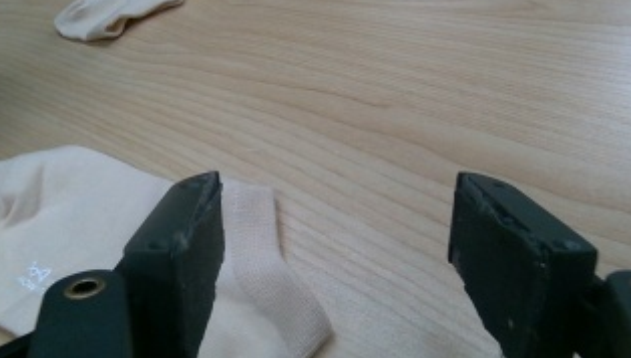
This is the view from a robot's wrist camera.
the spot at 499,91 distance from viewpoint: 19.2 cm
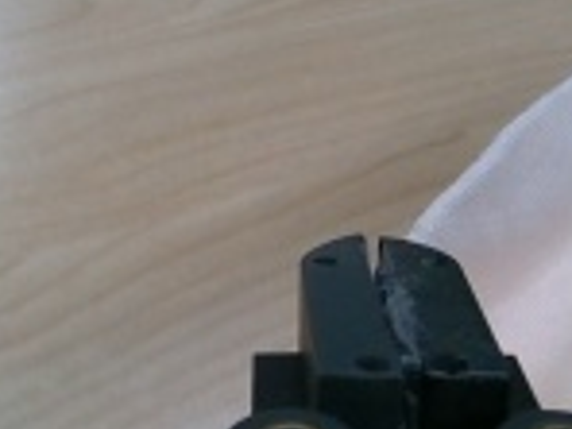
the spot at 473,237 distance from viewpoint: 18.0 cm
